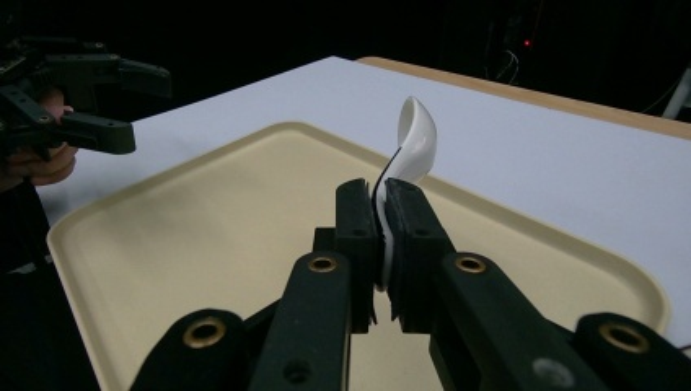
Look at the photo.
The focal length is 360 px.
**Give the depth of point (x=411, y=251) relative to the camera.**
7.6 cm

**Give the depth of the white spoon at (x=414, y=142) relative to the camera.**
14.7 cm

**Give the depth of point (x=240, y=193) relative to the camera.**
32.8 cm

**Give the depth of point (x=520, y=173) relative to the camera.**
32.2 cm

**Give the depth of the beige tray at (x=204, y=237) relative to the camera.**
28.4 cm

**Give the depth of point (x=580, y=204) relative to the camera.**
28.3 cm

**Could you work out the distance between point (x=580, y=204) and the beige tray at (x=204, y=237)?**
30.4 cm

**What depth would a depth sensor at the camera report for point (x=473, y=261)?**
7.2 cm

